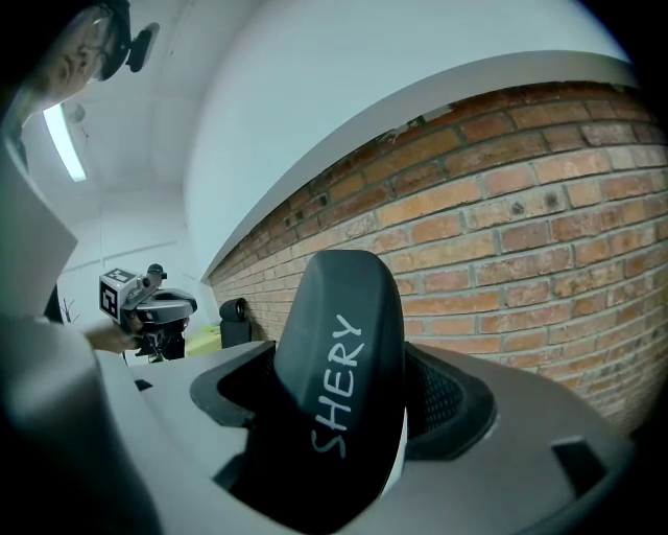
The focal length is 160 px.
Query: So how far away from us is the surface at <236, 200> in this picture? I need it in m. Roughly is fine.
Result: 0.53 m
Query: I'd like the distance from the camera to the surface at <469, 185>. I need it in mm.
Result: 238 mm
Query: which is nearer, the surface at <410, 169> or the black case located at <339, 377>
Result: the black case located at <339, 377>
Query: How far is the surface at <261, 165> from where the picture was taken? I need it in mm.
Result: 390 mm
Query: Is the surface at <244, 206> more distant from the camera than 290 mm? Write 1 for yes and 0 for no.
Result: 1
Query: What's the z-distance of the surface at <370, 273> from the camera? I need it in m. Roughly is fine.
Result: 0.09 m
